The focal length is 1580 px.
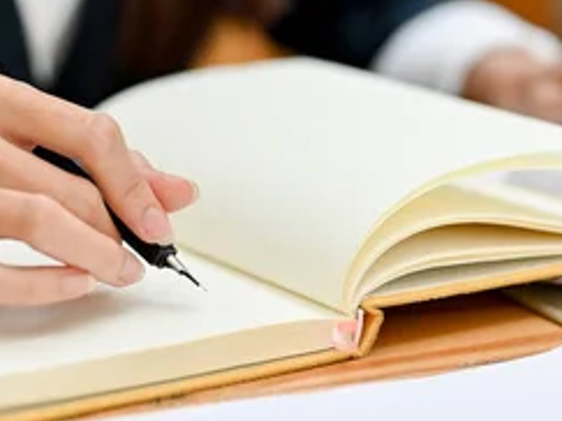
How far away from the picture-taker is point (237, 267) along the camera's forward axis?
0.68 meters

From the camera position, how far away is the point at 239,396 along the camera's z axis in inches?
22.0

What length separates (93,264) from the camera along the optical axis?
0.58 meters

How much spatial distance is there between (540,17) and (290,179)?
299 centimetres

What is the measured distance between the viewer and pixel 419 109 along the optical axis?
730 mm

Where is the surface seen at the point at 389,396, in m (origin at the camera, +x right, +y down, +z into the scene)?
(0.04, 0.06, 0.56)

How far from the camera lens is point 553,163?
2.25ft

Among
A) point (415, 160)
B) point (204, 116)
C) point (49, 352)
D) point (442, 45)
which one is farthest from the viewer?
point (442, 45)

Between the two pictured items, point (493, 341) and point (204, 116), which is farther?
point (204, 116)

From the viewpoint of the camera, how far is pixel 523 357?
23.8 inches

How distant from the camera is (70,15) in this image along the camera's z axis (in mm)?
1102

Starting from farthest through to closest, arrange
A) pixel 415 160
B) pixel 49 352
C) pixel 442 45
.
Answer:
pixel 442 45
pixel 415 160
pixel 49 352

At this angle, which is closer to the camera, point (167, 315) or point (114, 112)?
point (167, 315)

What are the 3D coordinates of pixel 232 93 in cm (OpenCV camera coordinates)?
(-2, -6, 80)

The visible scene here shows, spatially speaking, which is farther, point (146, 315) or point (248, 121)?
point (248, 121)

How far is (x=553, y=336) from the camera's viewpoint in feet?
2.08

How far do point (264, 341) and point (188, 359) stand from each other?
0.11ft

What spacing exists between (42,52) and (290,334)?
55 cm

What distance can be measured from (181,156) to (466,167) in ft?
0.53

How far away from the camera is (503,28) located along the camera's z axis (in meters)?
1.15

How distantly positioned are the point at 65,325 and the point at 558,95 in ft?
1.58

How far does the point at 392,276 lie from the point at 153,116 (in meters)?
0.22

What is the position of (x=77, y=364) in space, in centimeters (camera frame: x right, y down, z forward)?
(-7, 5, 54)
